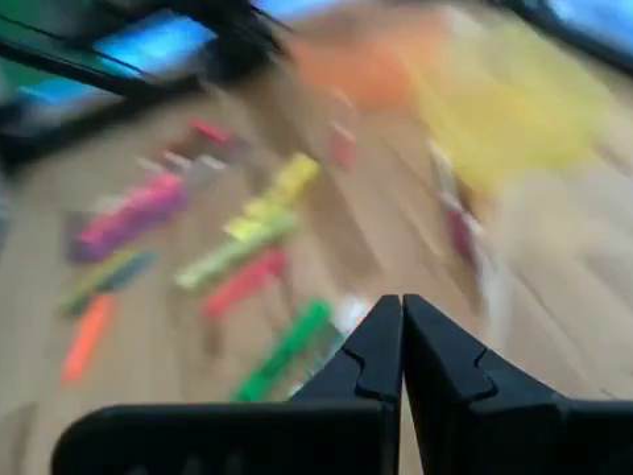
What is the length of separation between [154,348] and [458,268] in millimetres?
259

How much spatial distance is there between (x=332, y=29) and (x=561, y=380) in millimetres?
547

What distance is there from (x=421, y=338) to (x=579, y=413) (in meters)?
0.046

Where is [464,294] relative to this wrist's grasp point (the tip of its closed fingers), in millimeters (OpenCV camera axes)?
(89, 24, 203)

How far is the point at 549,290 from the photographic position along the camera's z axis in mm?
291

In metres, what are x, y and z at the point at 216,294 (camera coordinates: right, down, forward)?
(-0.086, 0.051, 0.388)

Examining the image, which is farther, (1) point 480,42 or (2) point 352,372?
(1) point 480,42

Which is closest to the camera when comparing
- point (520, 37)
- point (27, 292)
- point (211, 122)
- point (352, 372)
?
point (352, 372)

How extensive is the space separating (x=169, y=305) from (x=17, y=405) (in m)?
0.140

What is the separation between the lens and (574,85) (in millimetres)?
350

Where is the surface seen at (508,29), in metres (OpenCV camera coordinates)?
(0.203, -0.221, 0.432)

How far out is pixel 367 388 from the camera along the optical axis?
61mm

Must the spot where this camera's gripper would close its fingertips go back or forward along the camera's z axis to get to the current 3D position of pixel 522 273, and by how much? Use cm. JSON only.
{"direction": "forward", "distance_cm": 19.8}

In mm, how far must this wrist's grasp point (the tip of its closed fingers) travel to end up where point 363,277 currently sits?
245

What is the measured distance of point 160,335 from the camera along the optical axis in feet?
1.247

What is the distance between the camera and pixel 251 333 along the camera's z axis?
0.351 metres

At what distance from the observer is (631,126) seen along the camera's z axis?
0.364m

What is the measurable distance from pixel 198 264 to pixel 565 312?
0.303m

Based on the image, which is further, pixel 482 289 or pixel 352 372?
pixel 482 289

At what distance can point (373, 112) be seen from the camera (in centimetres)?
49.9

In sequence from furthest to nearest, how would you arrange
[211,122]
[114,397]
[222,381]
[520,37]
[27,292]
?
[211,122]
[27,292]
[520,37]
[114,397]
[222,381]

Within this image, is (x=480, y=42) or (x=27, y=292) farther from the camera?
(x=27, y=292)

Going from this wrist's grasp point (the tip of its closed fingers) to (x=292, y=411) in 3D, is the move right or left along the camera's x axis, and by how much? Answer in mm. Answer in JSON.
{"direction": "left", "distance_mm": 25}

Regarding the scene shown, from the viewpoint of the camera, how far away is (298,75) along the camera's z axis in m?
0.612

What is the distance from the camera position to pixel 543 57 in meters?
0.395

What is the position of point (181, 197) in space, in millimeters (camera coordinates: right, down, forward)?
(-151, -46, 504)

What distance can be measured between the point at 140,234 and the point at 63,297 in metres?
0.093
